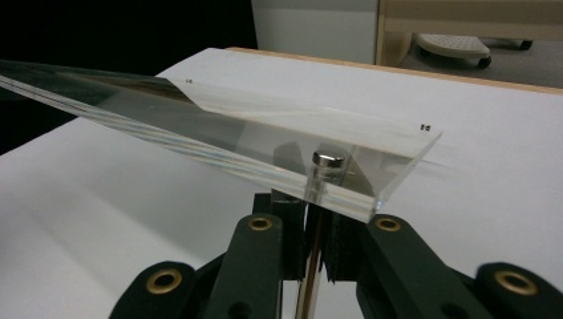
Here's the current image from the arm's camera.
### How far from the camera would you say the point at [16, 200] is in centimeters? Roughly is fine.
32 centimetres

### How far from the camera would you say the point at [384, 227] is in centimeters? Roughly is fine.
7 centimetres

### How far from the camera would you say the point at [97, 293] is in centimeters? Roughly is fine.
22 centimetres

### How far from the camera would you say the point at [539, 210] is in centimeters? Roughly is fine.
22 centimetres

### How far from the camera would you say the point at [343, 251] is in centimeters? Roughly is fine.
8 centimetres

